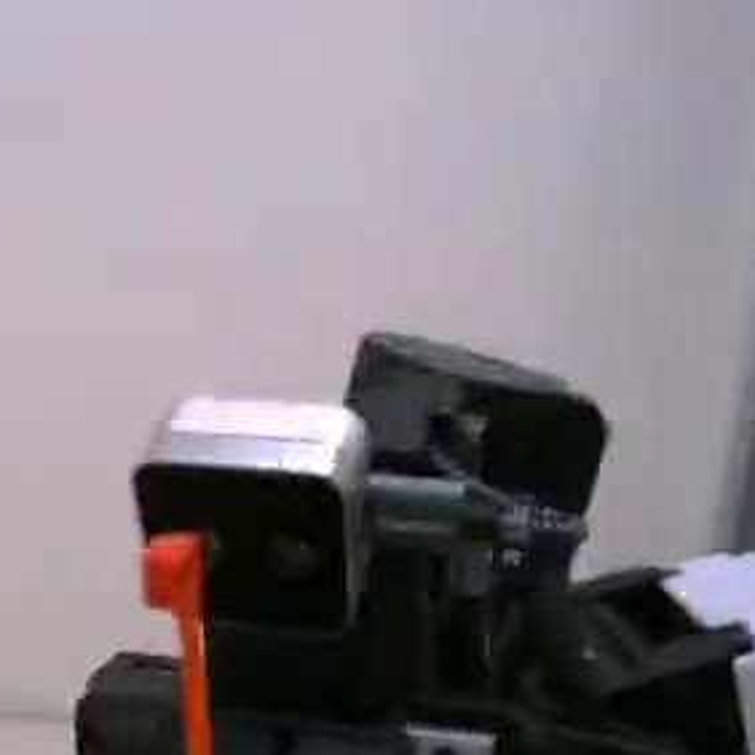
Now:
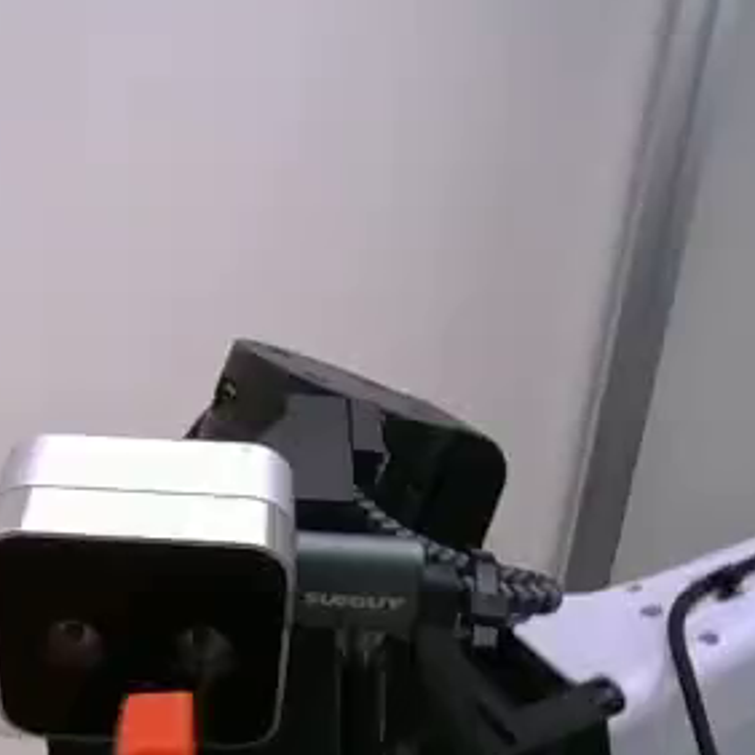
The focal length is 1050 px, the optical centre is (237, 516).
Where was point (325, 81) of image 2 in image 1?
[467, 104]
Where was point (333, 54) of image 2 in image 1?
[474, 78]
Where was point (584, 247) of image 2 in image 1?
[733, 256]
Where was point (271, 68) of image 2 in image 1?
[414, 94]
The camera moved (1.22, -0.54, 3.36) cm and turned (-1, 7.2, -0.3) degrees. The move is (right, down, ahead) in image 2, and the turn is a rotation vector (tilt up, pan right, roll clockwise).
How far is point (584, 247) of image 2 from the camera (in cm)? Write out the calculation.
Match in image 1: (733, 256)
Lens distortion: small
With the camera's turn undone = (733, 256) rotated by (1, -7.2, 0.3) degrees = (583, 252)
Disparity in y = 252 - 247 = 5 px, too small to triangulate
Depth by eye ≈ 84.3 cm
